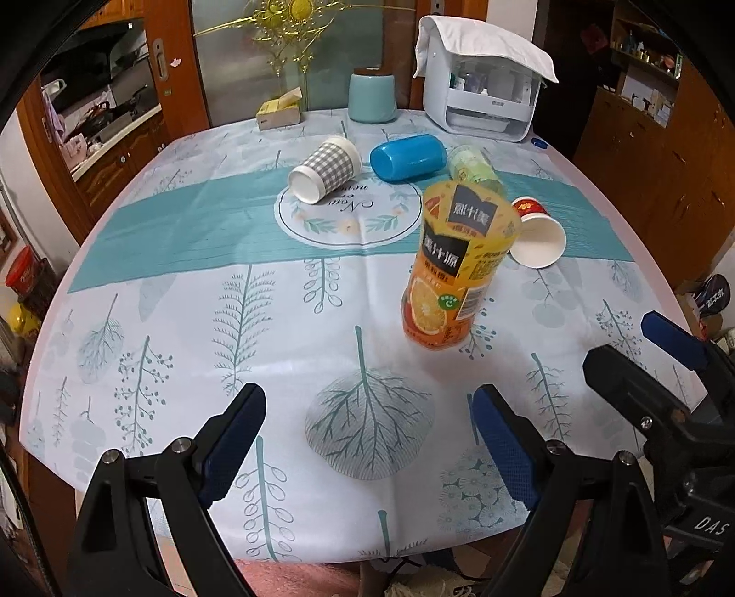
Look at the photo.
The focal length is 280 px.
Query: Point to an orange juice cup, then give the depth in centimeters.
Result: 453,271, 16.1 cm
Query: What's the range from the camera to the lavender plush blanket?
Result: This image doesn't seem to have a lavender plush blanket in it.
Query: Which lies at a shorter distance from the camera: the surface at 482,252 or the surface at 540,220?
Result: The surface at 482,252.
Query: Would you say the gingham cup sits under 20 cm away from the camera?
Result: No.
